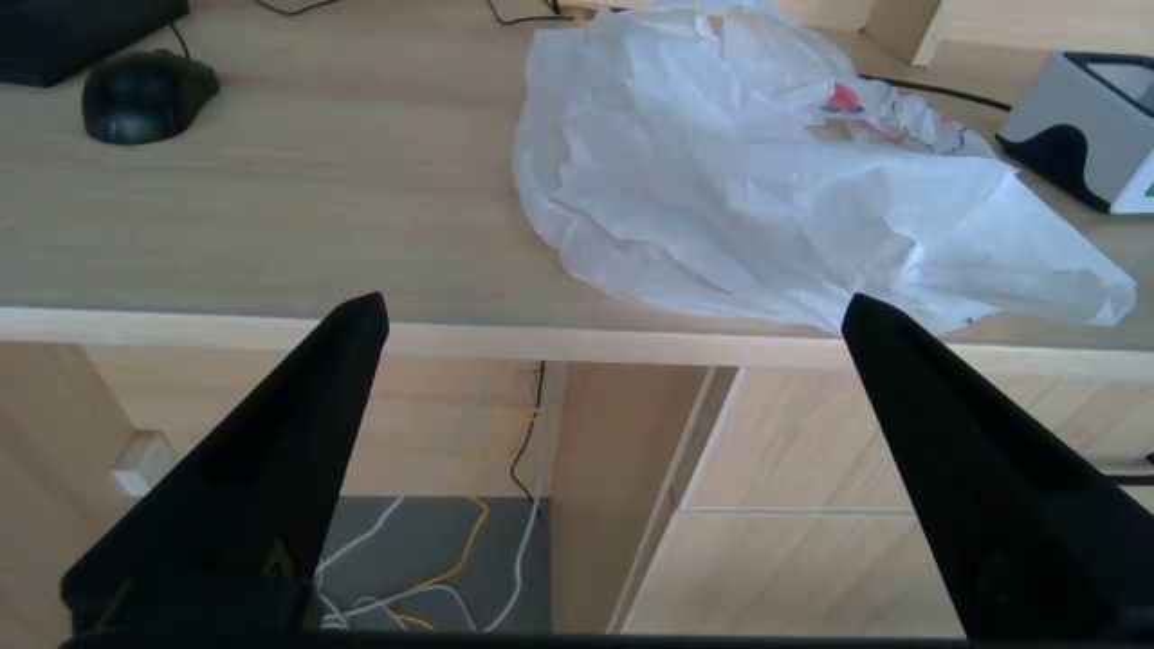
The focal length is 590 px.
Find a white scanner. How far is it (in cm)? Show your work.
Location: (1082, 118)
Endpoints: (1074, 53), (1074, 197)
Apparent size = 197 - 53 = 144 px
Actual size ~ 10.6 cm
Distance = focal length * actual size / apparent size = 590 * 10.6 / 144 = 43.4 cm
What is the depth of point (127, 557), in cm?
6.6
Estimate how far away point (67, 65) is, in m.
0.393
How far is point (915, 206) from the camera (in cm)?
21.2
